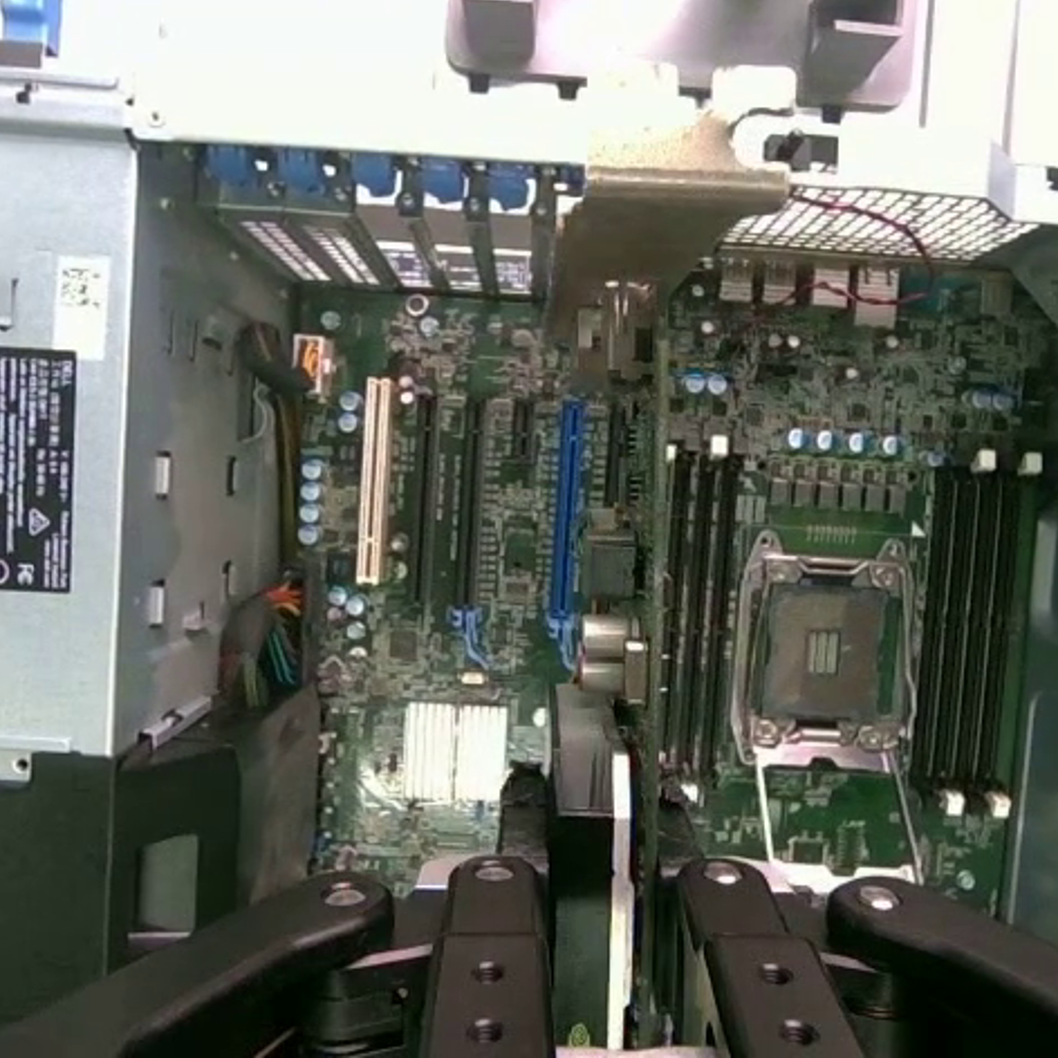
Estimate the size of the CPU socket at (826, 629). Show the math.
Physical size ≈ 8.5 cm
Opposite edges: (818, 756), (832, 559)
Size in the image = √((832 - 818)² + (756 - 559)²) = 197 px
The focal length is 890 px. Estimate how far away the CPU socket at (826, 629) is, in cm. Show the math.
Distance from the camera = focal length × physical size / size in the image = 890 × 8.5 / 197 = 38.4 cm
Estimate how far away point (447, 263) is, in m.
0.33
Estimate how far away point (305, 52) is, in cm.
38.7
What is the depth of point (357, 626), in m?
0.38
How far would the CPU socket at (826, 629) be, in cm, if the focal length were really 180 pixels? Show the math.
Distance from the camera = focal length × physical size / size in the image = 180 × 8.5 / 197 = 7.8 cm
